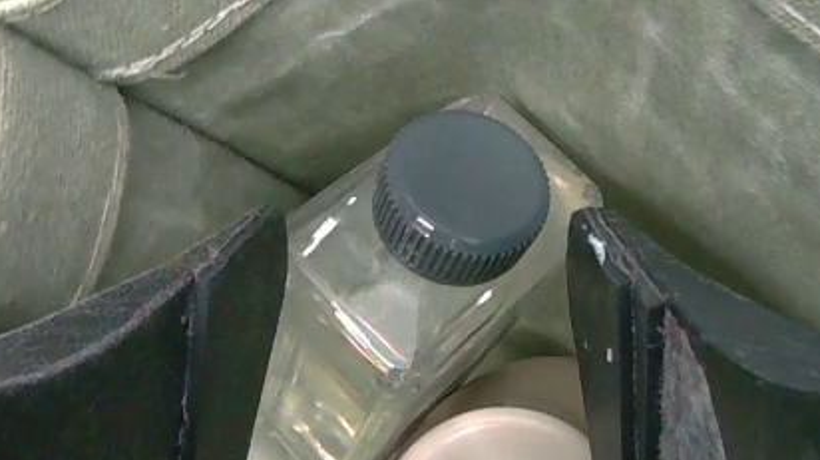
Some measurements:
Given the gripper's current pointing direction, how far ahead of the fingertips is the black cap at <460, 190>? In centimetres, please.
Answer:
0.8 centimetres
